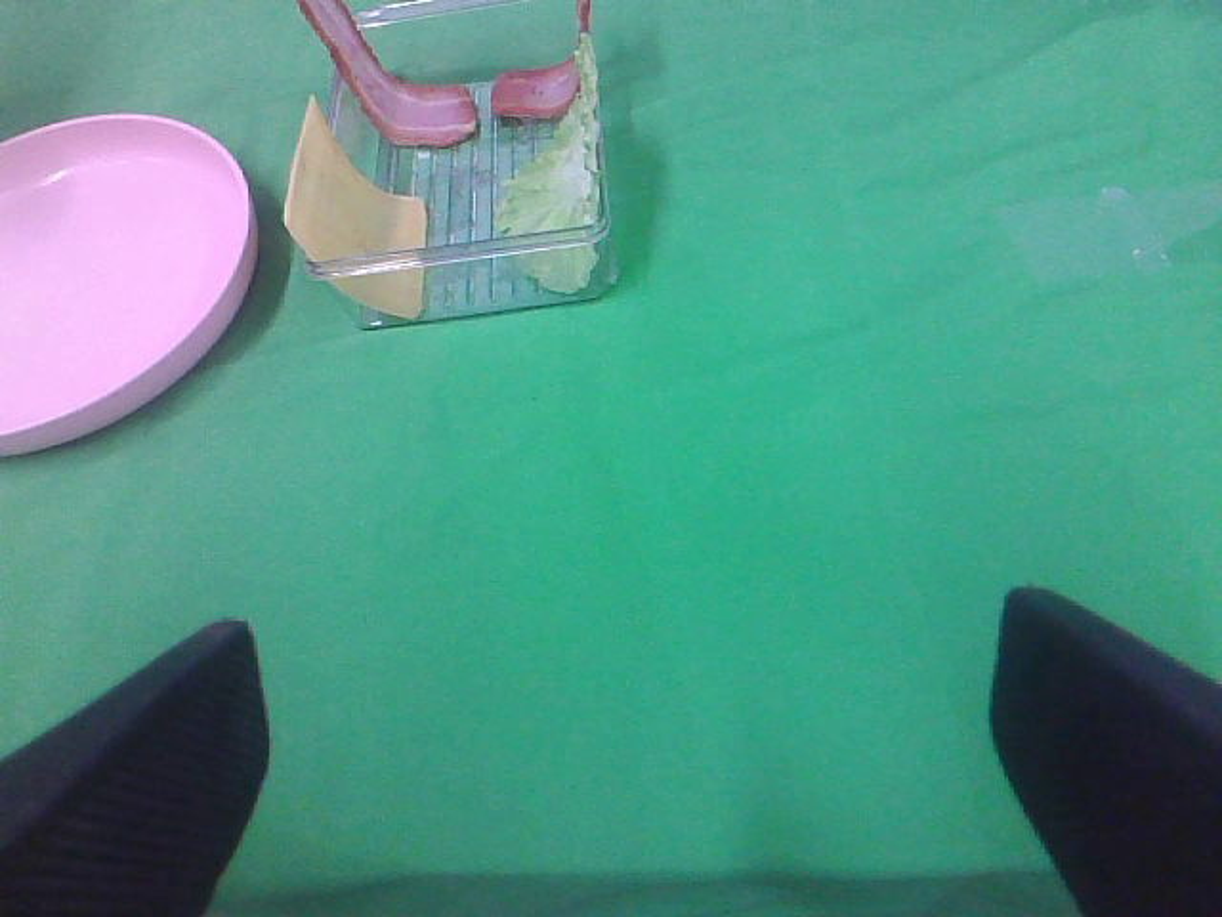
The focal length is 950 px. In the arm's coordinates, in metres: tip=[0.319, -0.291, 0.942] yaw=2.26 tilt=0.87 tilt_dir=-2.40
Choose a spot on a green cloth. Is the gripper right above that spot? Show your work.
Green cloth: pixel (621, 583)
Spot straight below the gripper: (637, 844)
Gap right in the picture ≈ -0.005 m
Gap up in the picture ≈ 0.090 m
Picture right, in the arm's axes = (cos(yaw), sin(yaw)) = (cos(2.26), sin(2.26)) = (-0.636, 0.772)
Picture up, in the arm's axes = (-sin(yaw), cos(yaw)) = (-0.772, -0.636)
Move = gap right × picture right + gap up × picture up = -0.005 × (-0.636, 0.772) + 0.090 × (-0.772, -0.636) = (-0.066, -0.061) m
Goal = tip + move = (0.319, -0.291) + (-0.066, -0.061) = (0.253, -0.352) m
Distance to move = √((-0.066)² + (-0.061)²) = 0.090 m
Lined up (within 0.02 m)? 0.090 ≥ 0.02, so no
